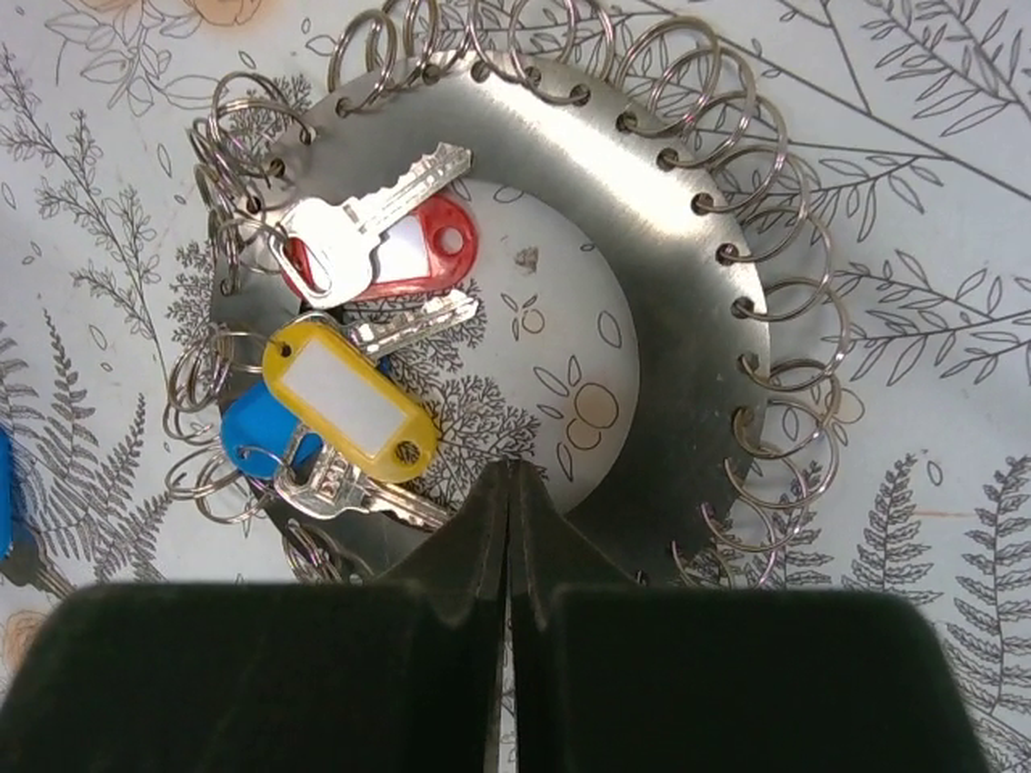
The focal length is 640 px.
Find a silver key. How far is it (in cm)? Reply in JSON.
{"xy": [342, 234], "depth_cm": 14.9}
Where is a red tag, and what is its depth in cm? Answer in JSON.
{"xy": [448, 234], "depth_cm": 14.9}
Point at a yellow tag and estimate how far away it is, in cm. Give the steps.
Location: (319, 377)
Edge pixels: (274, 336), (425, 471)
Apparent size = √((425 − 274)² + (471 − 336)²) = 203 px
Actual size ≈ 5.0 cm
Distance = focal length × actual size ÷ apparent size = 640 × 5.0 ÷ 203 = 15.8 cm
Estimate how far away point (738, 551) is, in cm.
14.3
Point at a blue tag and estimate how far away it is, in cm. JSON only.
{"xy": [255, 422], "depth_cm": 15.9}
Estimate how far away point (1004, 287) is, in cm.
11.8
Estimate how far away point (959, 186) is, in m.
0.118
